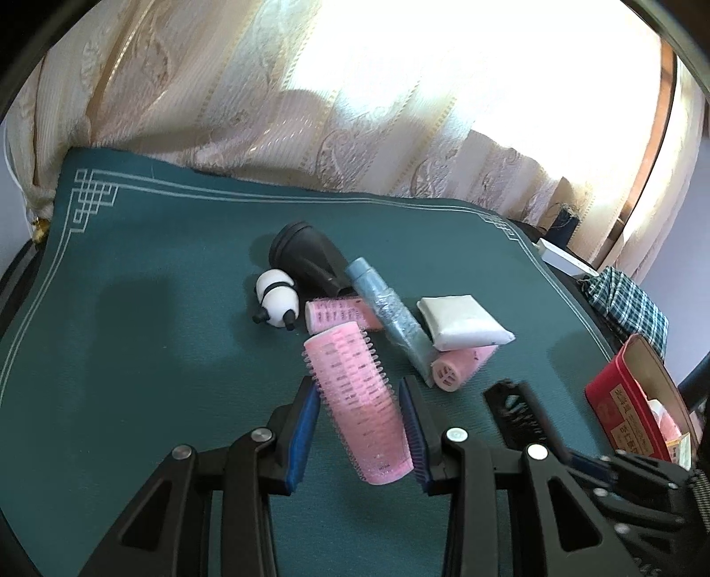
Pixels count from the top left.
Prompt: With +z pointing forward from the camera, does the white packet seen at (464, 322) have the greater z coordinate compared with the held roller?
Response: yes

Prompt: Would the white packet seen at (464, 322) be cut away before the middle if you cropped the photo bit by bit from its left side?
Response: no

